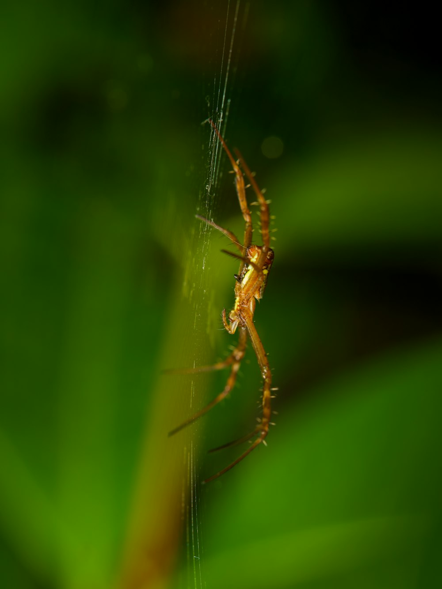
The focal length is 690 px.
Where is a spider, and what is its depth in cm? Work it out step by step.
Position in the image: (242, 307)
Edge pixels: (213, 121), (233, 466)
Size in pixels = sqrt((233 - 213)^2 + (466 - 121)^2) = 346 px
Actual size: about 2.4 cm
Depth = focal length * actual size / size in pixels = 690 * 2.4 / 346 = 4.8 cm
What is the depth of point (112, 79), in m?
0.049
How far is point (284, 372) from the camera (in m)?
0.056
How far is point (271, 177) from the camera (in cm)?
5.1
